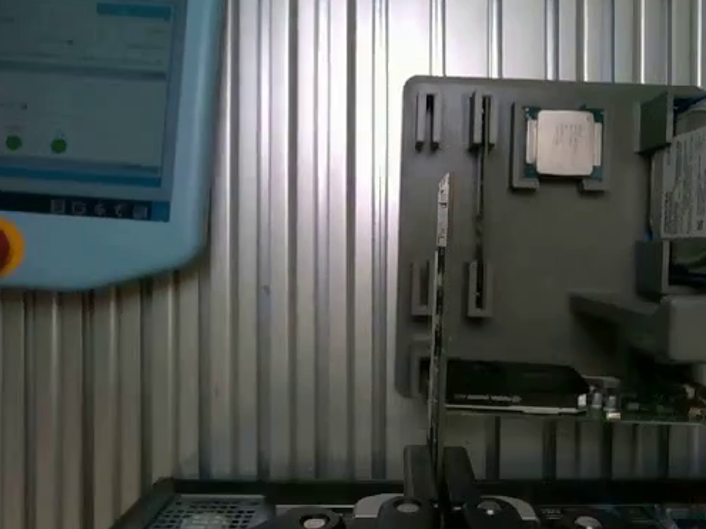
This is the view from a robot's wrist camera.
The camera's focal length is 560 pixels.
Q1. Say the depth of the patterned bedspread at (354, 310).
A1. I can't tell, because I don't see any patterned bedspread.

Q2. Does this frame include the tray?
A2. yep

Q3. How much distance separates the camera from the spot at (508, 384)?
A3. roughly 31.1 cm

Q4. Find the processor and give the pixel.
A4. (559, 143)

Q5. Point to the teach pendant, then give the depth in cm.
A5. (63, 89), 36.5 cm

